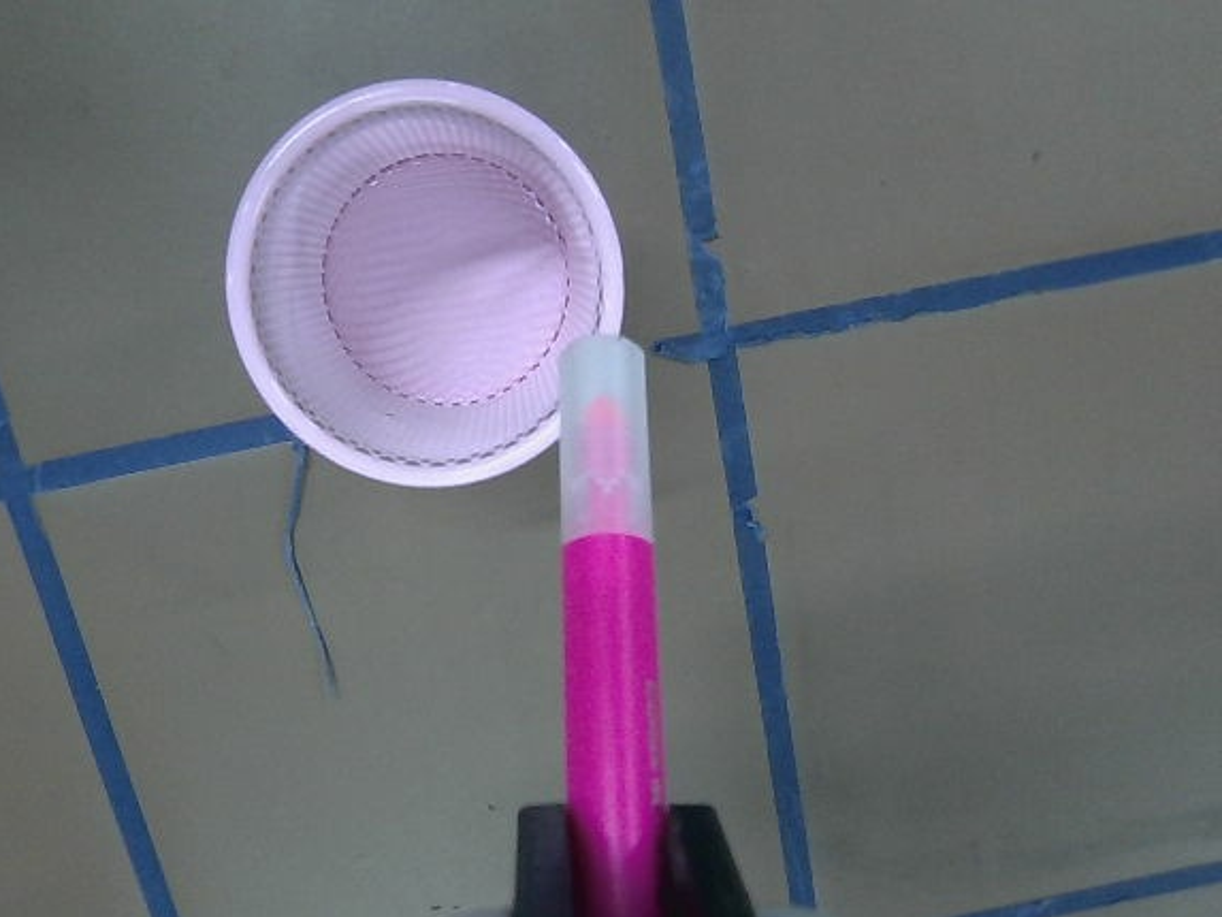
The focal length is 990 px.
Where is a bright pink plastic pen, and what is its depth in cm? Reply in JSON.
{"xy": [608, 642], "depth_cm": 15.7}
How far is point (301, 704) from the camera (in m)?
0.353
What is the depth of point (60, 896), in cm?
36.8
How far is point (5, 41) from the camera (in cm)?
29.6
